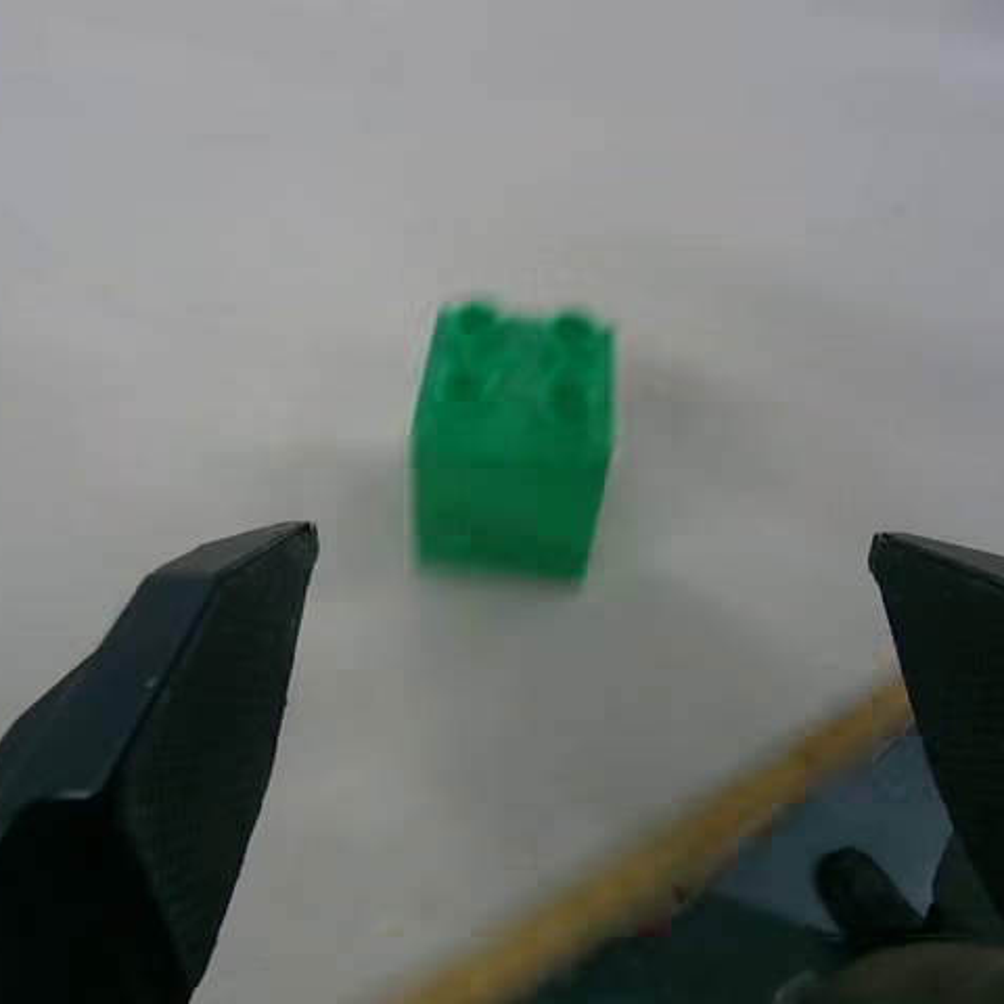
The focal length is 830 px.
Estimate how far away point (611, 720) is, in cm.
12.8
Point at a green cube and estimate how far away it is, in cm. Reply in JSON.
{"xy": [511, 427], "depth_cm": 12.6}
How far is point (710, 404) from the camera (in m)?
0.168
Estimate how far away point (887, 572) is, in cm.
10.0
